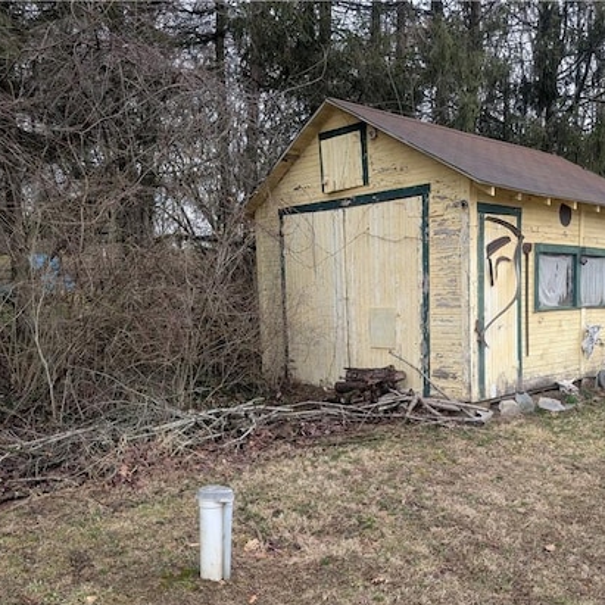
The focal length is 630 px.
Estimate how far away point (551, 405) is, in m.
7.594
